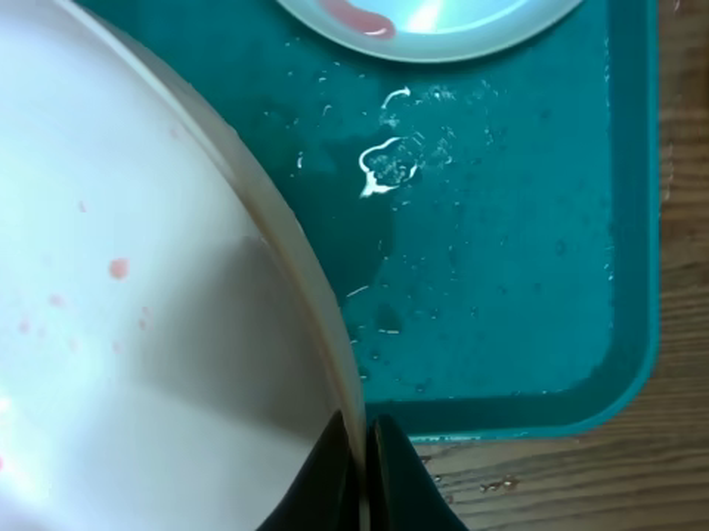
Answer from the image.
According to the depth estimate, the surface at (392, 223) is 23.5 cm from the camera.
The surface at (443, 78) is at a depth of 22.9 cm.
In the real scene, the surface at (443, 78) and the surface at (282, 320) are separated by 17.3 cm, point to point.
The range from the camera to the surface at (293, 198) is 23.5 cm.
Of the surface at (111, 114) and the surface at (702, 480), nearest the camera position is the surface at (111, 114).
